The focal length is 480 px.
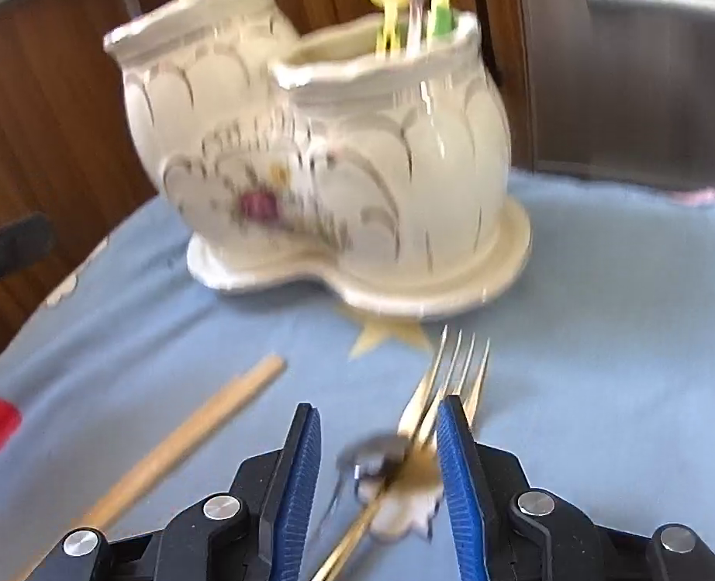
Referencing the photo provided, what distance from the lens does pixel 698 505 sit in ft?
0.379

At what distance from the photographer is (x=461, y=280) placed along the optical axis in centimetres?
19.0

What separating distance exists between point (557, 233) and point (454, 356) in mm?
88

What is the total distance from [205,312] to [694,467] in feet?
0.773

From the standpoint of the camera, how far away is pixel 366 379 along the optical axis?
0.635 ft

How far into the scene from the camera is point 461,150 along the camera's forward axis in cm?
15.2

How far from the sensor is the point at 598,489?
0.437 ft

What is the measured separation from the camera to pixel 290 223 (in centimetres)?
20.0

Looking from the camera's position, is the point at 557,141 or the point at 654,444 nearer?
the point at 654,444

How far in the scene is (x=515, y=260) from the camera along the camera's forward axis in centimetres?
19.3

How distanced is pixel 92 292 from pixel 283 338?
0.160m

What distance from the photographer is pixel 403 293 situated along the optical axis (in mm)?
192

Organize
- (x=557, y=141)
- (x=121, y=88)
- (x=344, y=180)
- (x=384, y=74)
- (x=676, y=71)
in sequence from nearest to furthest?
(x=384, y=74) → (x=344, y=180) → (x=676, y=71) → (x=557, y=141) → (x=121, y=88)

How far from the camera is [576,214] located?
228 millimetres

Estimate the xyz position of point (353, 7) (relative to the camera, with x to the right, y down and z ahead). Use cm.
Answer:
(-0.7, -27.5, 40.6)

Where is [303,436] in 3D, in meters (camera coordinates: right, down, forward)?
(-0.012, 0.033, 0.103)

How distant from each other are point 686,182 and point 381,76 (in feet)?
1.282

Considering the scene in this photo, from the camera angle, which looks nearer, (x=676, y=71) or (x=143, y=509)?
(x=143, y=509)

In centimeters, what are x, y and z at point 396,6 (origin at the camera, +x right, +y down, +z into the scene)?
(1.5, -12.1, 17.8)

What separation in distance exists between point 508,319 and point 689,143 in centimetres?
31.8

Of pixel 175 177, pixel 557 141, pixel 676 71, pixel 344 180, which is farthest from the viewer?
pixel 557 141

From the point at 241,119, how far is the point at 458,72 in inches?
3.32

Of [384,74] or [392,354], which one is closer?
[384,74]
